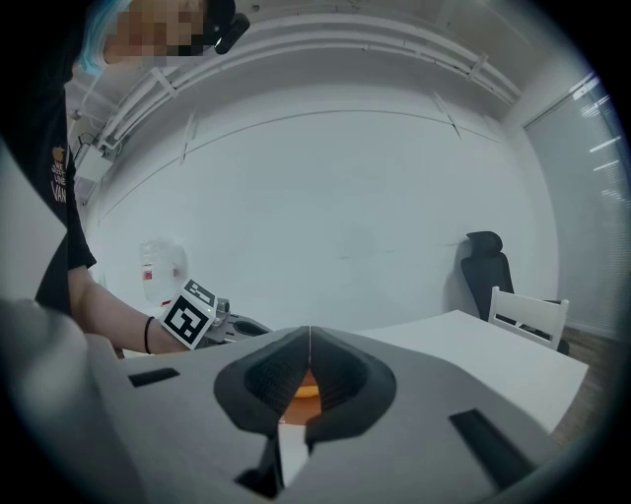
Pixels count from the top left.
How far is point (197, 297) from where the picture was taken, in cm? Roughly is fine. Around 18cm.
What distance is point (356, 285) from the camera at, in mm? Roughly 811mm.
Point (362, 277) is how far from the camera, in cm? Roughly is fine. I'd say 81cm.
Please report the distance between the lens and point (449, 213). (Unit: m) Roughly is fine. Around 0.79m.
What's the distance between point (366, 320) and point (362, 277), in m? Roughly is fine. Approximately 0.26m.
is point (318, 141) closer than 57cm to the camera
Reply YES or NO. NO
